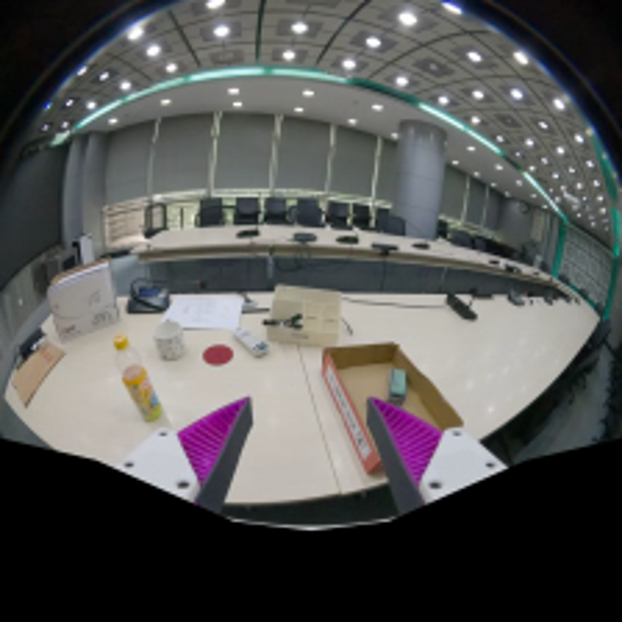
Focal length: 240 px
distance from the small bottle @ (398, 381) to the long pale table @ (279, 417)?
0.31 m.
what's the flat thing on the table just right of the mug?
It's a flat dark red disc.
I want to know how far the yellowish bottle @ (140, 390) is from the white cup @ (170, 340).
0.22 m.
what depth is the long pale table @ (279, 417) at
0.49 m.
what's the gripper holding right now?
Nothing, the jaws are empty.
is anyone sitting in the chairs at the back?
No, the chairs at the back look empty.
